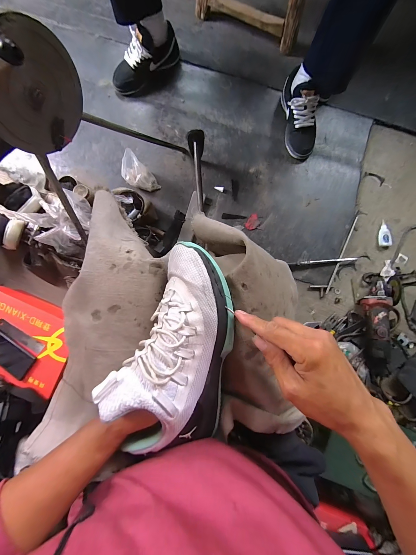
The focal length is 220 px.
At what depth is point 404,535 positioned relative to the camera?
0.210m

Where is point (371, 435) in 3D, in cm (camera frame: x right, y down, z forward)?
(14.7, 14.2, 19.8)

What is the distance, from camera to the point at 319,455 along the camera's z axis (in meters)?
0.366

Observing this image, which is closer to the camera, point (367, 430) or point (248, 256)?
point (367, 430)

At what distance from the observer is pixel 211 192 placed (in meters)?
0.737

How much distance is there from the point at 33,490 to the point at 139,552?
0.141 metres

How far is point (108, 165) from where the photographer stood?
741 millimetres

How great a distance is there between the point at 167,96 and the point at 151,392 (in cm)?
90.1

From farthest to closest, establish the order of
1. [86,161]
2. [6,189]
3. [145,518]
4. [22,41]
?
[86,161]
[6,189]
[22,41]
[145,518]

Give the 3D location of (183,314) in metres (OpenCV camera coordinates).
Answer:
(-0.029, 0.043, 0.259)

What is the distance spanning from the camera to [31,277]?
692 millimetres

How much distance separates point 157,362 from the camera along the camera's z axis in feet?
0.825

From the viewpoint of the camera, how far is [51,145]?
0.388 meters

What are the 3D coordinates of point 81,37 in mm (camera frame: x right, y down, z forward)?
(-425, -808, 742)

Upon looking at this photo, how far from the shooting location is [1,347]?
73.0cm

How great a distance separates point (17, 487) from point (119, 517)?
127 mm

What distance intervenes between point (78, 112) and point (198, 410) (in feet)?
1.738

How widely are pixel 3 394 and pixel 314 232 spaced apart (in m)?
1.004

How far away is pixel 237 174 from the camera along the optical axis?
2.431ft

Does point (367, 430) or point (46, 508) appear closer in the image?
point (367, 430)

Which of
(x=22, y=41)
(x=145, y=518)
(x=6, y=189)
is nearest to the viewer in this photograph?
(x=145, y=518)

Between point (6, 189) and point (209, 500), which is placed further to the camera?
point (6, 189)

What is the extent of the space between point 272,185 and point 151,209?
1.337 ft
